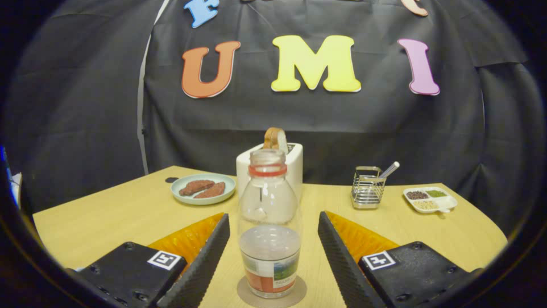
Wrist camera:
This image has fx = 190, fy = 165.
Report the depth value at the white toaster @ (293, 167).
Approximately 0.378 m
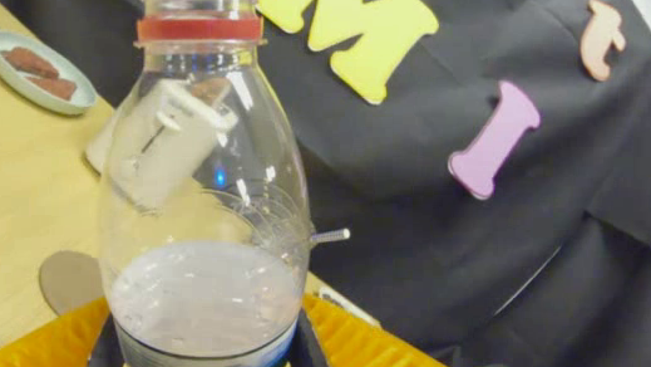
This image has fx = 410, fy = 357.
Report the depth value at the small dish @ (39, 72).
Approximately 0.489 m
